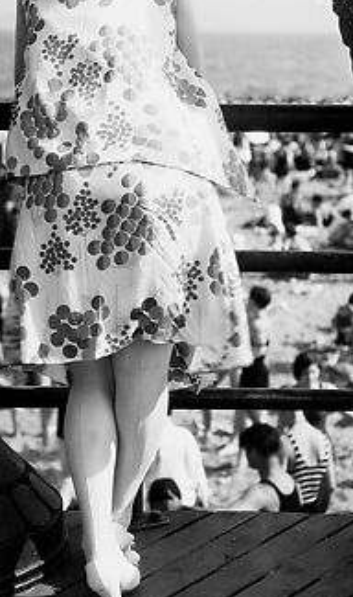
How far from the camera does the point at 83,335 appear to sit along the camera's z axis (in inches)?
123

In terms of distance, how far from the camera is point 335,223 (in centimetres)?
2241

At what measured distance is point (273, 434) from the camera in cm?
698

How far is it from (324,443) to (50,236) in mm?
4396

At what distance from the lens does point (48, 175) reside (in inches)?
123

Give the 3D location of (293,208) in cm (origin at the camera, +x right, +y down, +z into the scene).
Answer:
(173, -134, 2417)

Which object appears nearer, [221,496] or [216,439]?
[221,496]

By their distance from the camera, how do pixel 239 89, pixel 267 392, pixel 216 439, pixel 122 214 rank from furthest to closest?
pixel 239 89 > pixel 216 439 > pixel 267 392 > pixel 122 214

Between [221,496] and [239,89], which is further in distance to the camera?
[239,89]

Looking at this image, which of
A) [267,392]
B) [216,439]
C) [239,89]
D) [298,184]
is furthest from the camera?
[239,89]

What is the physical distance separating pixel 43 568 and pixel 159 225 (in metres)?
0.76

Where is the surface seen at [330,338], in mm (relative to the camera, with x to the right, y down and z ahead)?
(1667, 440, 17731)

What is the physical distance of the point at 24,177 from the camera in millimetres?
3150

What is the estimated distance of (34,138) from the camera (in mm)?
3128

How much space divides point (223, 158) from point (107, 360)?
1.50 ft

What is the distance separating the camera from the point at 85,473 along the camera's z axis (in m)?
3.19

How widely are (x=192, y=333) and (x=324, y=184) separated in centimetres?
2657

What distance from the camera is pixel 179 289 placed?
314 cm

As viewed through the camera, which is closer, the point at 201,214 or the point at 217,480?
the point at 201,214

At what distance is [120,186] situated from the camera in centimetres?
308

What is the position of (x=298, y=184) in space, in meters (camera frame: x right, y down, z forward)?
(2.05, -1.91, 27.35)

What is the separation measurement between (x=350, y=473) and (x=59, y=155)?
8.96m

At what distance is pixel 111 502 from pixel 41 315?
1.34ft
